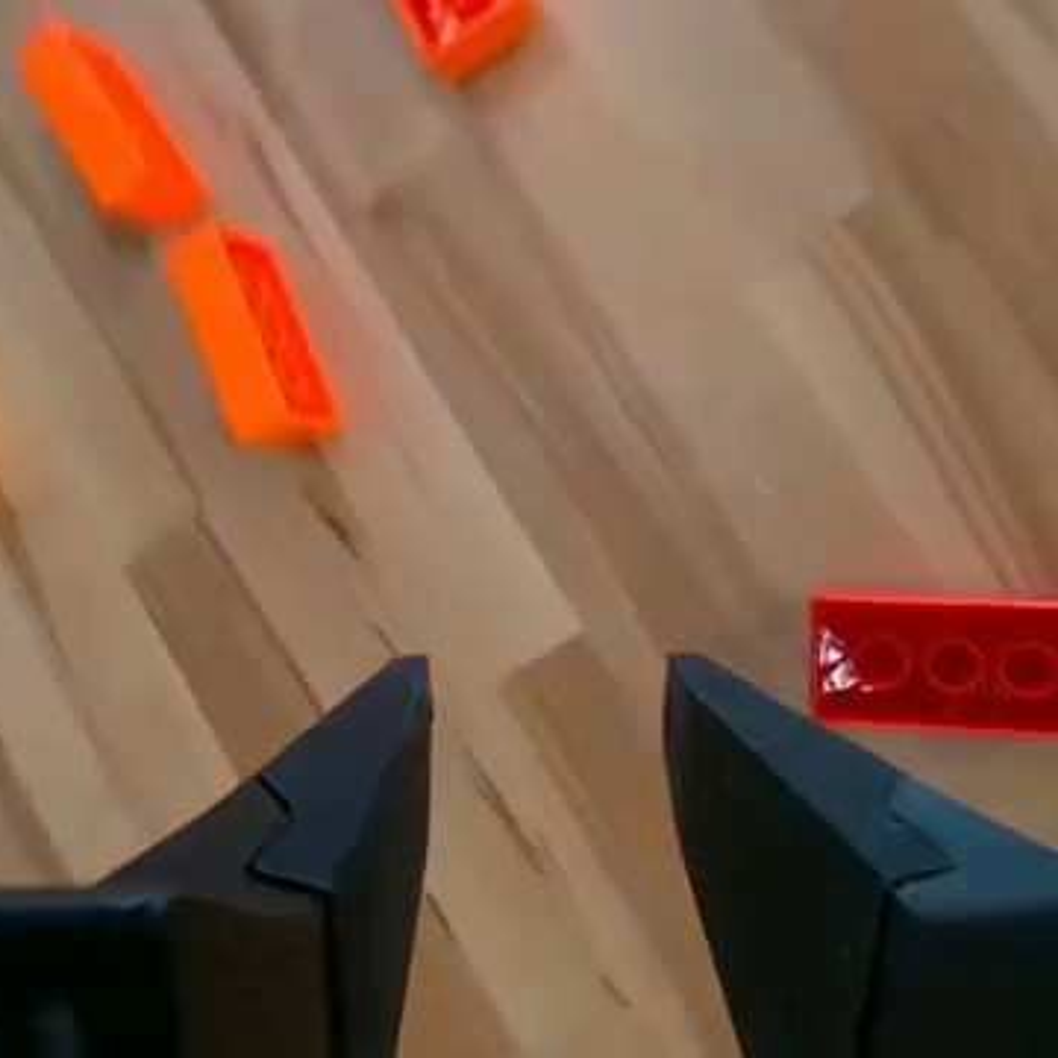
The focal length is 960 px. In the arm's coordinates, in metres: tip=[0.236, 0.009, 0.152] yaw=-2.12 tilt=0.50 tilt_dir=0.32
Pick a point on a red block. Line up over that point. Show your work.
Red block: at (968, 662)
Where the gripper would land: (739, 579)
Offset right in the picture ≈ 0.055 m
Offset up in the picture ≈ -0.015 m
Picture right, in the arm's axes = (cos(yaw), sin(yaw)) = (cos(-2.12), sin(-2.12)) = (-0.522, -0.853)
Picture up, in the arm's axes = (-sin(yaw), cos(yaw)) = (0.853, -0.522)
Move = offset right × picture right + offset up × picture up = 0.055 × (-0.522, -0.853) + (-0.015) × (0.853, -0.522) = (-0.042, -0.039) m
Target = tip + move = (0.236, 0.009) + (-0.042, -0.039) = (0.194, -0.030) m
Distance to move = √((-0.042)² + (-0.039)²) = 0.057 m
Already lined up (within 0.02 m)? 0.057 ≥ 0.02, so no
